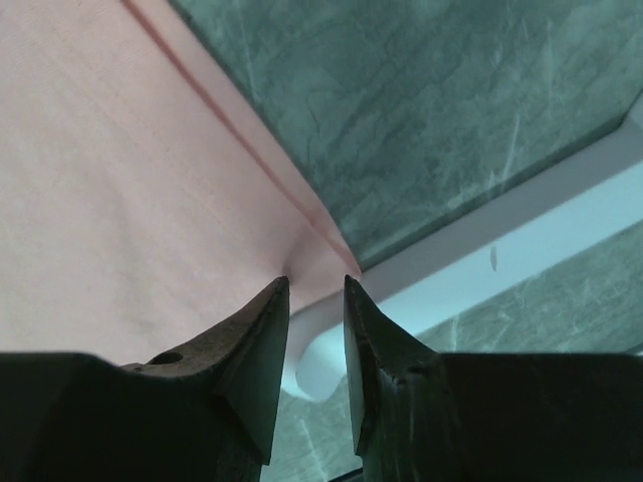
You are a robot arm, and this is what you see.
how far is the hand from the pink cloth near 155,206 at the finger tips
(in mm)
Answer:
The gap is 63 mm.
